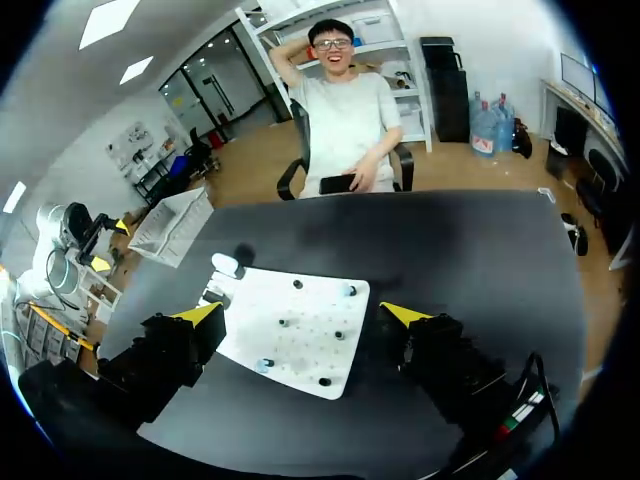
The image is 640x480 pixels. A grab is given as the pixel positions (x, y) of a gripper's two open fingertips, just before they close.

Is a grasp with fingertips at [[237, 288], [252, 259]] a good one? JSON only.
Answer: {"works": false, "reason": "slips"}

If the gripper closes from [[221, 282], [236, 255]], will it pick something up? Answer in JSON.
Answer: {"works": true}

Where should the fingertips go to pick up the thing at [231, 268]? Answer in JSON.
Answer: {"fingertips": [[223, 282], [236, 256]]}

